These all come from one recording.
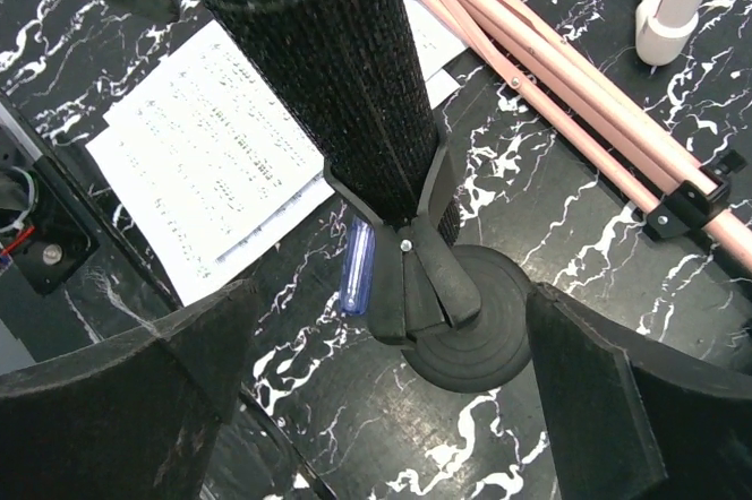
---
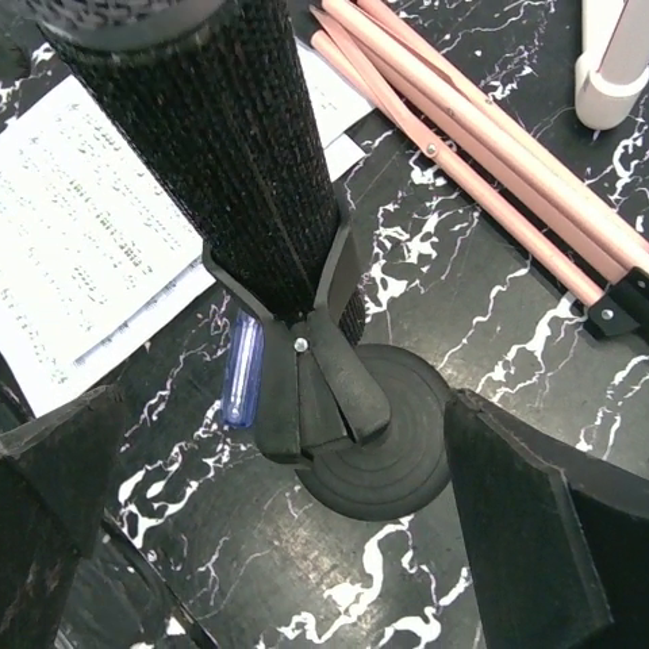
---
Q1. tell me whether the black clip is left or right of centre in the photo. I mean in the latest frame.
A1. right

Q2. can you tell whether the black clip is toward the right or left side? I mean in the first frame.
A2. right

